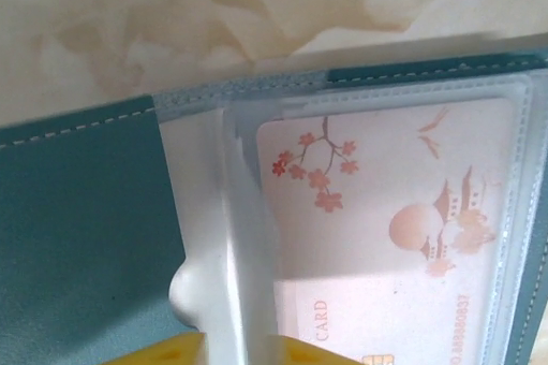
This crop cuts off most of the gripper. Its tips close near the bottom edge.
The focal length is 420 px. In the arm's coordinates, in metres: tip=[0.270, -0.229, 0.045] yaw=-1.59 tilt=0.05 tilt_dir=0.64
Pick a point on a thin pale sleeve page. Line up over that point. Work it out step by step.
Thin pale sleeve page: pixel (245, 218)
Spot straight below the gripper: (238, 292)
Gap right in the picture ≈ 0.002 m
Gap up in the picture ≈ 0.023 m
Picture right, in the arm's axes = (cos(yaw), sin(yaw)) = (cos(-1.59), sin(-1.59)) = (-0.019, -1.000)
Picture up, in the arm's axes = (-sin(yaw), cos(yaw)) = (1.000, -0.019)
Move = gap right × picture right + gap up × picture up = 0.002 × (-0.019, -1.000) + 0.023 × (1.000, -0.019) = (0.023, -0.002) m
New position = tip + move = (0.270, -0.229) + (0.023, -0.002) = (0.293, -0.231) m
Length of the move = √(0.023² + (-0.002)²) = 0.023 m
Lined up before the move (within 0.02 m)? 0.023 ≥ 0.02, so no
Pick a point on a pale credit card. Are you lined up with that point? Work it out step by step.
Pale credit card: pixel (400, 229)
Spot straight below the gripper: (238, 292)
Gap right in the picture ≈ 0.039 m
Gap up in the picture ≈ 0.022 m
Picture right, in the arm's axes = (cos(yaw), sin(yaw)) = (cos(-1.59), sin(-1.59)) = (-0.019, -1.000)
Picture up, in the arm's axes = (-sin(yaw), cos(yaw)) = (1.000, -0.019)
Move = gap right × picture right + gap up × picture up = 0.039 × (-0.019, -1.000) + 0.022 × (1.000, -0.019) = (0.021, -0.039) m
New position = tip + move = (0.270, -0.229) + (0.021, -0.039) = (0.291, -0.268) m
Length of the move = √(0.021² + (-0.039)²) = 0.044 m
Lined up (within 0.02 m)? 0.044 ≥ 0.02, so no
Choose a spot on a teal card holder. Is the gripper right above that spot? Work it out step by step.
Teal card holder: pixel (25, 229)
Spot straight below the gripper: (238, 292)
Gap right in the picture ≈ -0.039 m
Gap up in the picture ≈ 0.033 m
Picture right, in the arm's axes = (cos(yaw), sin(yaw)) = (cos(-1.59), sin(-1.59)) = (-0.019, -1.000)
Picture up, in the arm's axes = (-sin(yaw), cos(yaw)) = (1.000, -0.019)
Move = gap right × picture right + gap up × picture up = -0.039 × (-0.019, -1.000) + 0.033 × (1.000, -0.019) = (0.034, 0.038) m
New position = tip + move = (0.270, -0.229) + (0.034, 0.038) = (0.304, -0.191) m
Length of the move = √(0.034² + 0.038²) = 0.051 m
Lined up (within 0.02 m)? 0.051 ≥ 0.02, so no
